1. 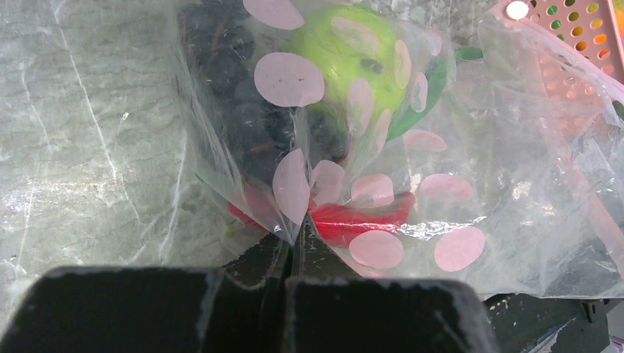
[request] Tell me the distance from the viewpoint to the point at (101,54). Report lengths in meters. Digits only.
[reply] 0.172
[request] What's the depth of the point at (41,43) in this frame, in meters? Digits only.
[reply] 0.160
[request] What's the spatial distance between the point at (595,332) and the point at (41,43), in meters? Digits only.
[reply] 0.597
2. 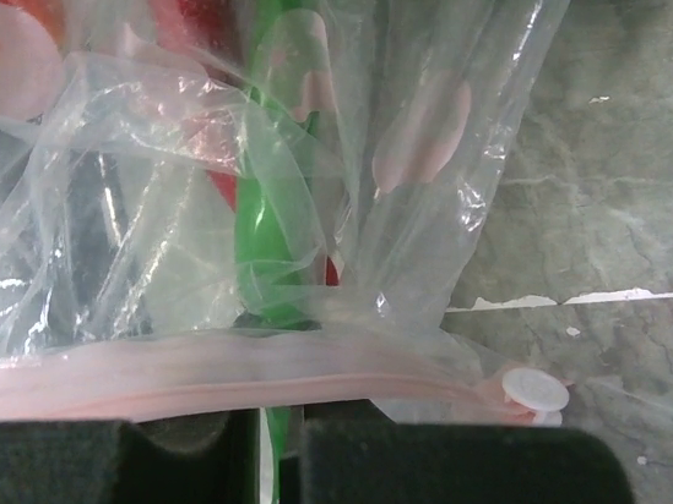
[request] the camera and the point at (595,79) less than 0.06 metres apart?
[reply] No.
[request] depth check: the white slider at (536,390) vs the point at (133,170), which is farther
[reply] point at (133,170)
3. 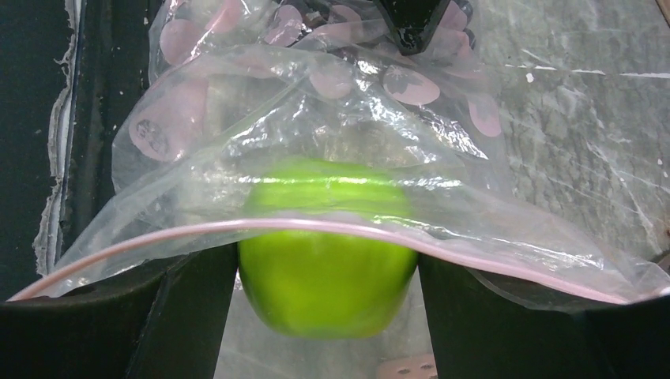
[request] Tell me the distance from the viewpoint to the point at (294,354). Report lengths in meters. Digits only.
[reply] 0.229
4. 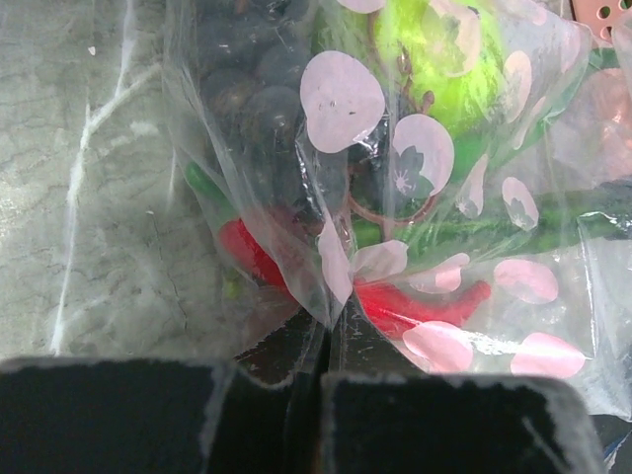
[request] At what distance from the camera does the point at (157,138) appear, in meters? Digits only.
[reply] 0.163
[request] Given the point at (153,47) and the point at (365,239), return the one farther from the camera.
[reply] point at (153,47)
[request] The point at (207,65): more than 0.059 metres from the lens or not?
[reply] Yes.
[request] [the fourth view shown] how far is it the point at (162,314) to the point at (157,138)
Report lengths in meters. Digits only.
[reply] 0.065
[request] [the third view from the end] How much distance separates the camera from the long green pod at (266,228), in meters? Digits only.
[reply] 0.139
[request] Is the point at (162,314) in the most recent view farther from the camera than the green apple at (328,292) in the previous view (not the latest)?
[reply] Yes.
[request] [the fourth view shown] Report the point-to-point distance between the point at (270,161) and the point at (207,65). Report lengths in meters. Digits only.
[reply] 0.036
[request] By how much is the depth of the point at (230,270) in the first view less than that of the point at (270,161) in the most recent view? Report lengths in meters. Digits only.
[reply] 0.042
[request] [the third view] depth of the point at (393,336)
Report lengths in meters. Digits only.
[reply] 0.236
